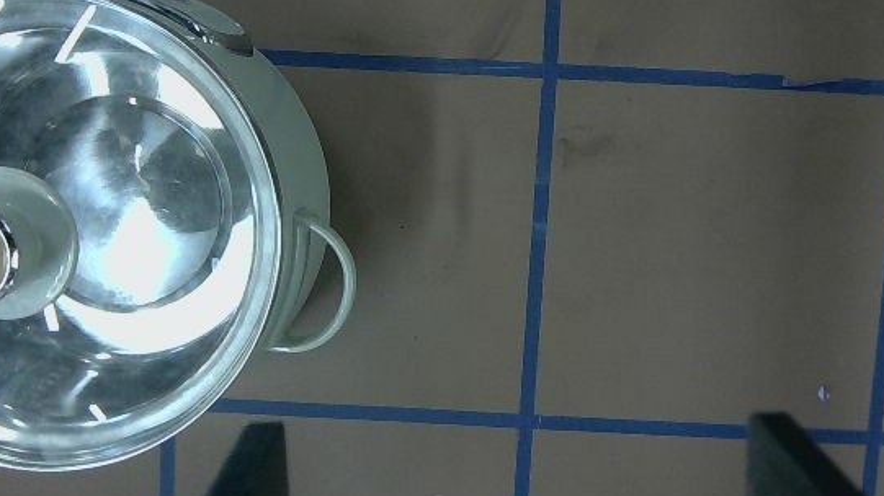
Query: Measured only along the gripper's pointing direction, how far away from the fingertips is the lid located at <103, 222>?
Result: 27.7 cm
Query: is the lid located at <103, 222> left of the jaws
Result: yes
